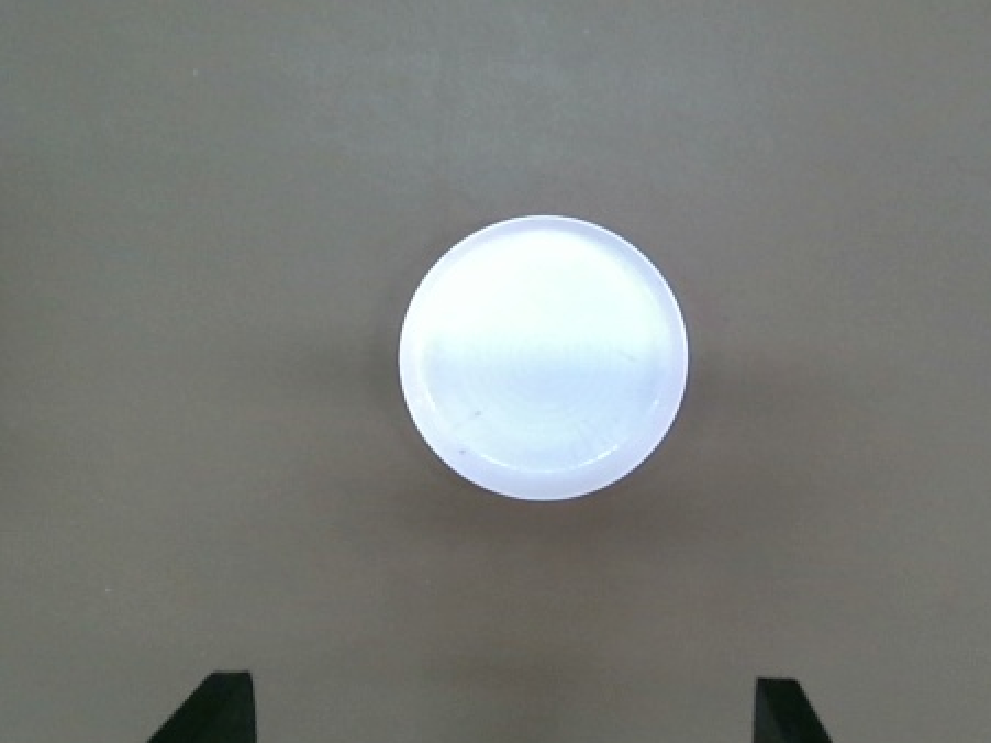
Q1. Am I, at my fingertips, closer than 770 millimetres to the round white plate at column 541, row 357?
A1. Yes

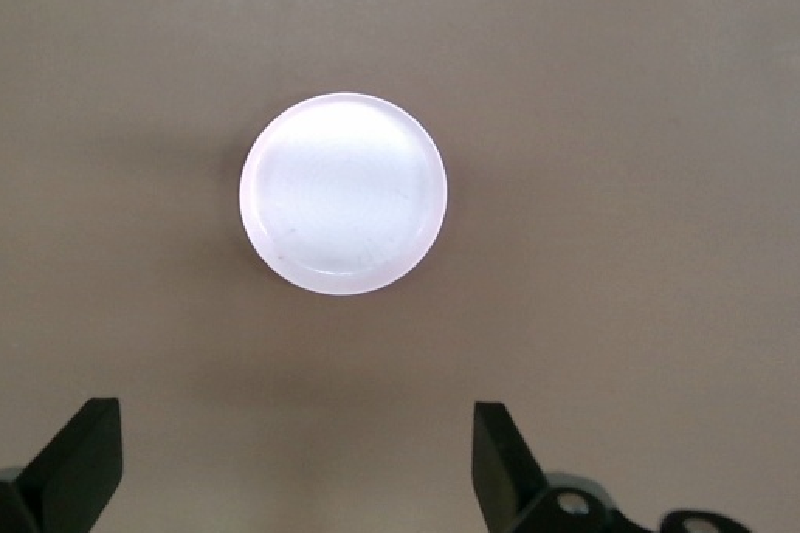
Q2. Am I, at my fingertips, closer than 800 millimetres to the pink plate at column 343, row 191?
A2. Yes

